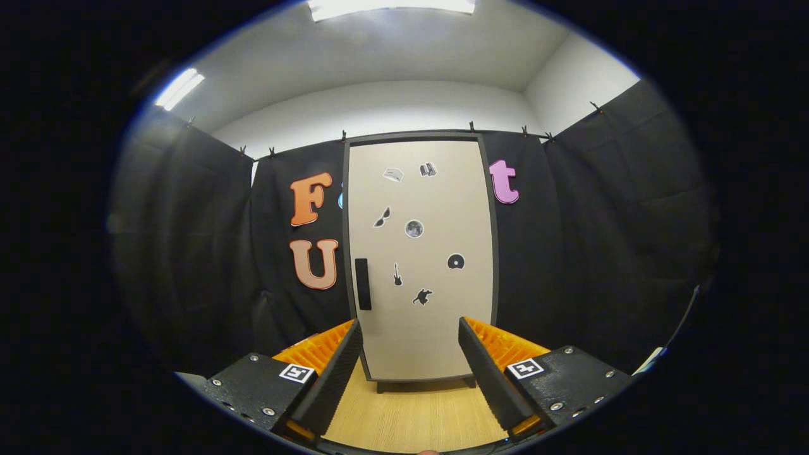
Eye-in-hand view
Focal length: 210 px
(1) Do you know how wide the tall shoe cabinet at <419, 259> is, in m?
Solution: About 0.367 m.
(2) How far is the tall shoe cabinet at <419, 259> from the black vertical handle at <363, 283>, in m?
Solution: About 0.153 m.
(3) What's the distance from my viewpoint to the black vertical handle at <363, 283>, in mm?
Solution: About 477 mm.
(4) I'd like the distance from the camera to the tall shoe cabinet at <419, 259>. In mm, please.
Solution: About 493 mm.
